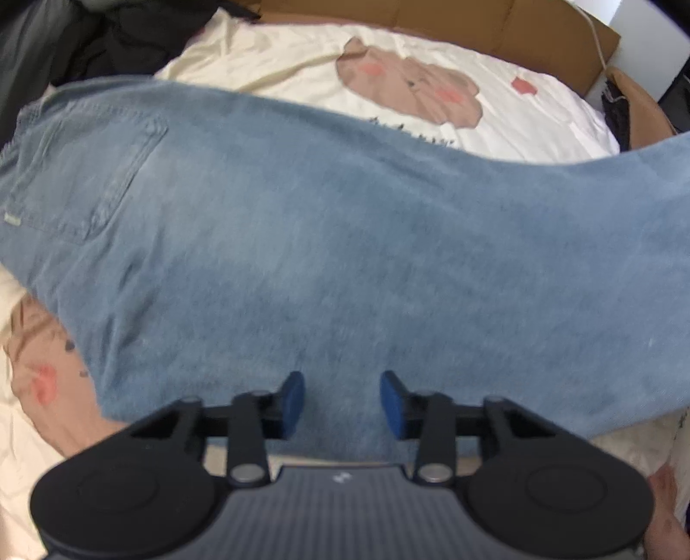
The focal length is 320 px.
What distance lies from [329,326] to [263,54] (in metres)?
0.373

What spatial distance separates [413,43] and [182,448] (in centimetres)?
57.0

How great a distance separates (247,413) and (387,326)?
0.350 ft

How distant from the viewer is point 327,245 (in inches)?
7.56

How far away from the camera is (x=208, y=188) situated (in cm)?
19.6

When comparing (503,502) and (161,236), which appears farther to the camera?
(161,236)

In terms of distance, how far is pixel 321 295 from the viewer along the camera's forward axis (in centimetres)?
17.9

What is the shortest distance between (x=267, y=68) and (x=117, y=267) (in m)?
0.296

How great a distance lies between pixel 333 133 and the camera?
0.242 m

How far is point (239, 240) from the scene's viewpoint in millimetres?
185

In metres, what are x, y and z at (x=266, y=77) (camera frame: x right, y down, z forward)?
(-0.087, -0.252, 0.293)

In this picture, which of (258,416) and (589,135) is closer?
(258,416)

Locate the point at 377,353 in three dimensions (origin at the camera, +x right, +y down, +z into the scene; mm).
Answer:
(19, 30, 168)

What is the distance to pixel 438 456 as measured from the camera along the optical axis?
0.213ft

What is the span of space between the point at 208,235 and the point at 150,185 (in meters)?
0.070

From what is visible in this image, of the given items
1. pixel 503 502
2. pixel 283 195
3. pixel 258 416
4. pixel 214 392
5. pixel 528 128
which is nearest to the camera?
pixel 503 502

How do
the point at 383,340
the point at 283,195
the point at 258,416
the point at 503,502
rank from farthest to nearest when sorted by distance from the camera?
the point at 283,195 → the point at 383,340 → the point at 258,416 → the point at 503,502

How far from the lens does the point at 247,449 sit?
0.068 meters

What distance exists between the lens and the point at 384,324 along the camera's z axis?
0.582 feet

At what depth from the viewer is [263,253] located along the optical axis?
184 mm

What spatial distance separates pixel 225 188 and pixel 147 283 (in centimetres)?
8.5

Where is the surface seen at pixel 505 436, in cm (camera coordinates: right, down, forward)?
(4.2, 3.6, 6.9)
